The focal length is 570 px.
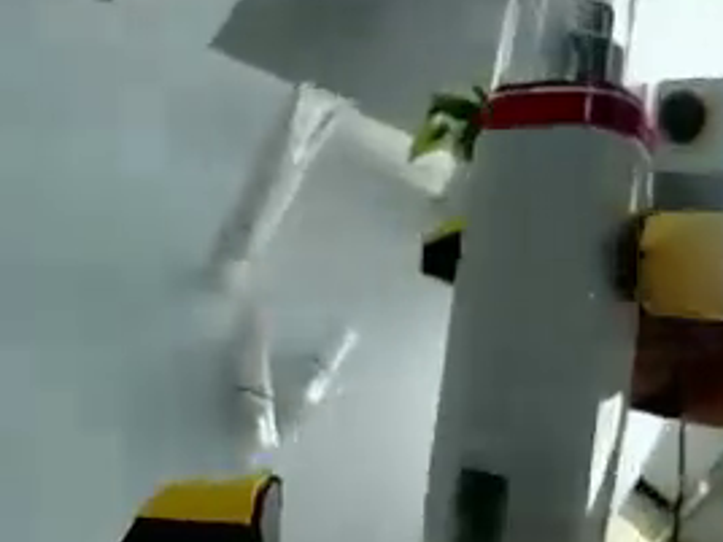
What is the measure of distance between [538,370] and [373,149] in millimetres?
1255

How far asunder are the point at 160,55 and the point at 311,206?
439 millimetres

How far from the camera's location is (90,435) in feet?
0.93

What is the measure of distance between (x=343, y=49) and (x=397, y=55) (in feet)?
1.21

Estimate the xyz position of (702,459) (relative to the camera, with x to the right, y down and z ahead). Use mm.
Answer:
(1399, 859, 2047)

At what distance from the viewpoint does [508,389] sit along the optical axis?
109mm

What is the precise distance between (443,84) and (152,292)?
2624 millimetres

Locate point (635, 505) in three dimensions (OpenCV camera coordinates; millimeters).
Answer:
(1094, 1037, 2096)

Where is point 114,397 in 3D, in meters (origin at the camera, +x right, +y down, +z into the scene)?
(-0.152, 0.076, 0.317)

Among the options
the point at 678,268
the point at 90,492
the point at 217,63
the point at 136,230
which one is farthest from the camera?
the point at 217,63

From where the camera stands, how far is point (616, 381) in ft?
0.35

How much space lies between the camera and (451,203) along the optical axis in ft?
3.92

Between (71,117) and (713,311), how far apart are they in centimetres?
62.4

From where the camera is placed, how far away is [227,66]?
118.0 cm

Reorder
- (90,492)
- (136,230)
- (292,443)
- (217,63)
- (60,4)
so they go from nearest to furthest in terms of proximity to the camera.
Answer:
(90,492), (292,443), (136,230), (60,4), (217,63)

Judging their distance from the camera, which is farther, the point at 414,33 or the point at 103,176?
the point at 414,33

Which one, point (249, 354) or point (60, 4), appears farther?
point (60, 4)

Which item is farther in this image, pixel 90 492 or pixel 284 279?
pixel 284 279

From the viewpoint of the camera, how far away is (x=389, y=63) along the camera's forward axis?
116.71 inches

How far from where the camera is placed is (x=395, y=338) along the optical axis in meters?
0.59

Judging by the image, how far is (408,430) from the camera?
18.29 inches

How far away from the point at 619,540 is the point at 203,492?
219.0 cm

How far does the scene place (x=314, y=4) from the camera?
3251mm
